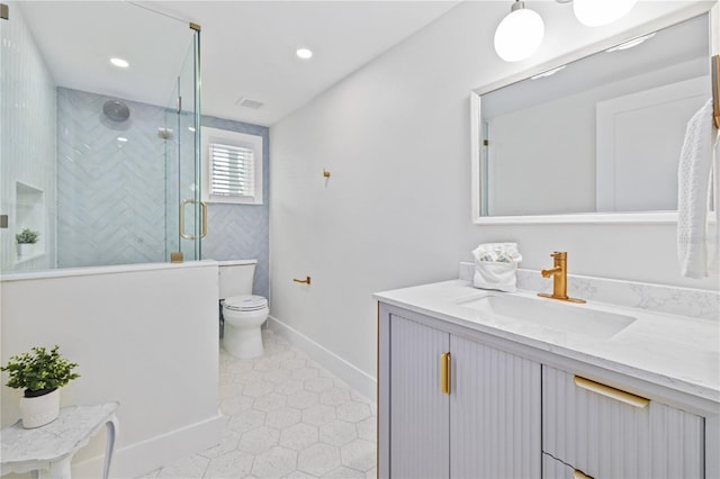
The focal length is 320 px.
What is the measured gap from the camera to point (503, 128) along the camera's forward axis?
151cm

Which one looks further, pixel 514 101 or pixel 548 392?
pixel 514 101

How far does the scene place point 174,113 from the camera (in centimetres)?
205

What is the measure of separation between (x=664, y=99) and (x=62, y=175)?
2.75m

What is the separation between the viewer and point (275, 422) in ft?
6.34

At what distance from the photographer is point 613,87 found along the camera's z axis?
1.16 metres

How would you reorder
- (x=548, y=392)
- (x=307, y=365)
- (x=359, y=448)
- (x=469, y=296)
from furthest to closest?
1. (x=307, y=365)
2. (x=359, y=448)
3. (x=469, y=296)
4. (x=548, y=392)

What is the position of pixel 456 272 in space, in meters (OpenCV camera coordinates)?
(0.50, 0.17, 1.68)

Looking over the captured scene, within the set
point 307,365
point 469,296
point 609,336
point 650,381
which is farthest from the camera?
point 307,365

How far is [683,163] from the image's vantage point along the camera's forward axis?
0.80 meters

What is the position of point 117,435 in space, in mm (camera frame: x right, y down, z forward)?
(-1019, 825, 1353)

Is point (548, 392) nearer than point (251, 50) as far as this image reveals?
Yes

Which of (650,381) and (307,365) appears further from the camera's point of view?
(307,365)

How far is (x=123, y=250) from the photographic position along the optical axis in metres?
1.72

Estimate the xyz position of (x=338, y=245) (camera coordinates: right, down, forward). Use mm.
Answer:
(-176, 50, 2582)

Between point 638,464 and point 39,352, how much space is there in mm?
1919

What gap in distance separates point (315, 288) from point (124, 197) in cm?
157

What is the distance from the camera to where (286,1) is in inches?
66.7

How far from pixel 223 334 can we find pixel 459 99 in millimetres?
3063

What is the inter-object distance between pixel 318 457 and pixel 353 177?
1.76m

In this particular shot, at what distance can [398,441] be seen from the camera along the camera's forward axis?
1.20 meters

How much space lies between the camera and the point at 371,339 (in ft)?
7.29

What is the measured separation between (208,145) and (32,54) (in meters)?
1.69
